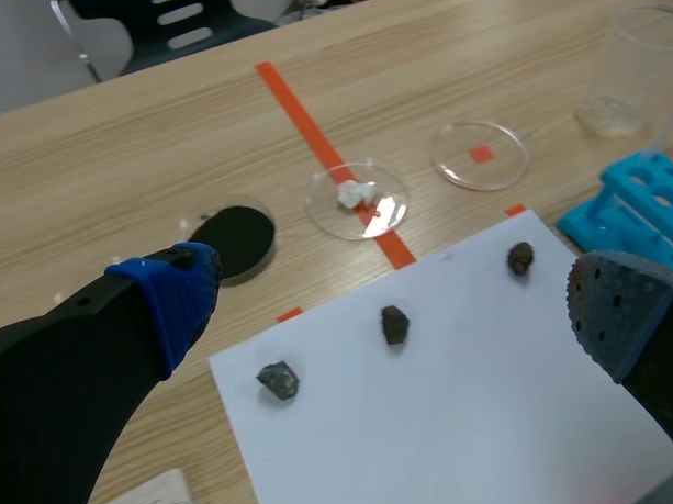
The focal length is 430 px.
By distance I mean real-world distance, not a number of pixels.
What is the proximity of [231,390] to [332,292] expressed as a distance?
4.11 inches

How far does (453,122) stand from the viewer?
447mm

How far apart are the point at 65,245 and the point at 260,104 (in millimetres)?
239

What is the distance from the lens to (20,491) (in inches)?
2.38

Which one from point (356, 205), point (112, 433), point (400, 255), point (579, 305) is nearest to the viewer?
point (112, 433)

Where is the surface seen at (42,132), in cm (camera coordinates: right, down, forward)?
(-31.5, -12.8, 46.6)

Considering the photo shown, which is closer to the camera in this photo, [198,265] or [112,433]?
[112,433]

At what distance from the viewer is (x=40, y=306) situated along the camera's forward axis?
0.349m

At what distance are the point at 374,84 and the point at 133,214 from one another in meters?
0.291

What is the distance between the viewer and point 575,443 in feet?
0.891

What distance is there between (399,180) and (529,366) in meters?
0.198

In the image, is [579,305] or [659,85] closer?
[579,305]

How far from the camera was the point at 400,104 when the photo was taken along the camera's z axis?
0.466 metres

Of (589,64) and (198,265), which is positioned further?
(589,64)

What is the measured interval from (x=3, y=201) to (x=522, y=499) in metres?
0.498

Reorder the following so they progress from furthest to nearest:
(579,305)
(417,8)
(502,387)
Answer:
(417,8), (502,387), (579,305)

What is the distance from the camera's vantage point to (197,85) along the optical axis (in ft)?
1.645

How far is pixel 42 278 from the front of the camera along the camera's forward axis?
1.194ft

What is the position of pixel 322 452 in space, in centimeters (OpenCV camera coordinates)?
(-0.9, 13.1, 27.7)

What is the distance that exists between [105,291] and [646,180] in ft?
1.157

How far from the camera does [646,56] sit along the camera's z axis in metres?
0.354

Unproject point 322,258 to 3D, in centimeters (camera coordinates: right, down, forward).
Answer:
(-1.2, 0.6, 36.2)

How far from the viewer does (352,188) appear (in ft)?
1.265
